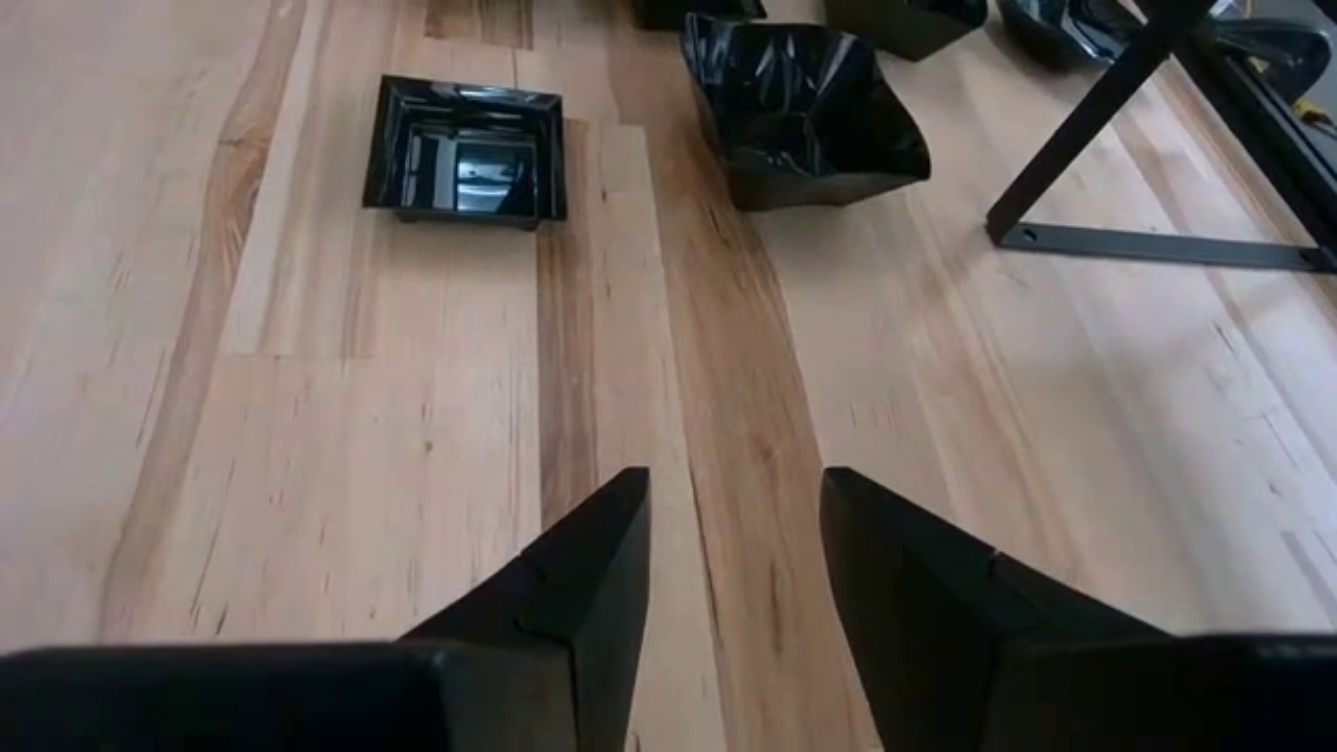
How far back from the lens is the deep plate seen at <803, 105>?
0.291 m
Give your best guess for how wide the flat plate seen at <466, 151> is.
0.062 m
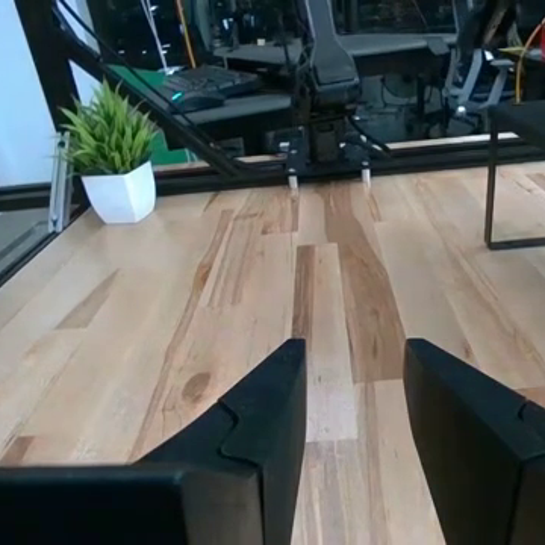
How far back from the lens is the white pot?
0.618 m
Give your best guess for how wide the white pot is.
0.082 m
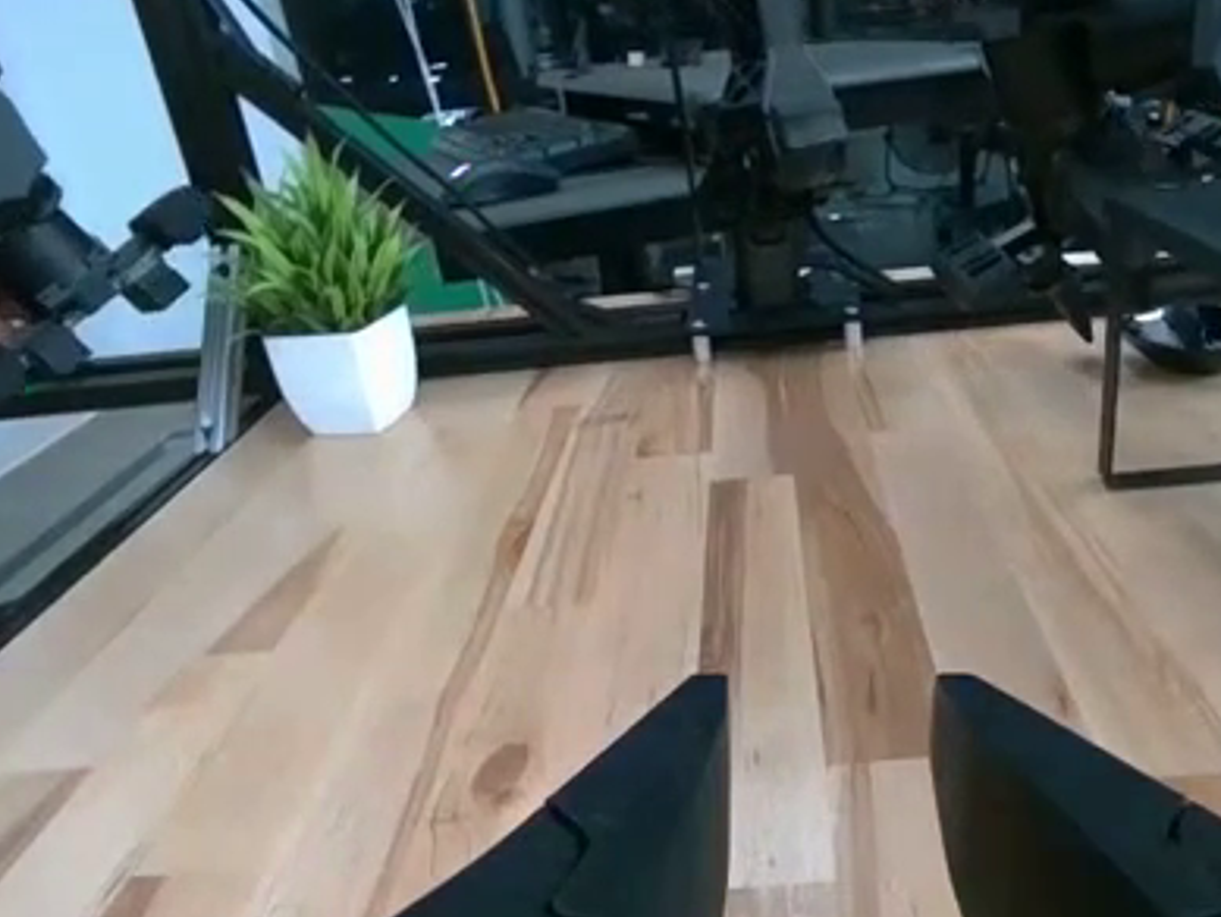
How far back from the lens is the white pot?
0.618 m
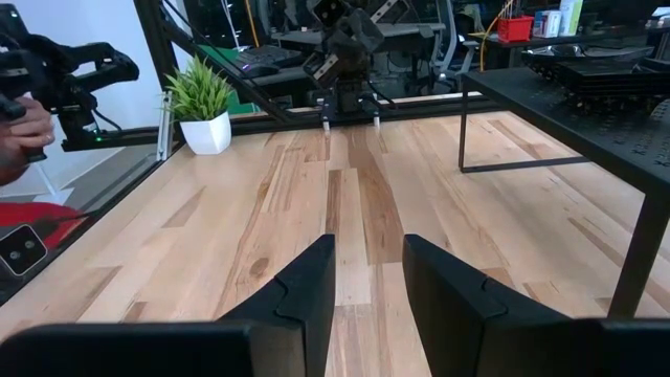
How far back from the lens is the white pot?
0.616 m
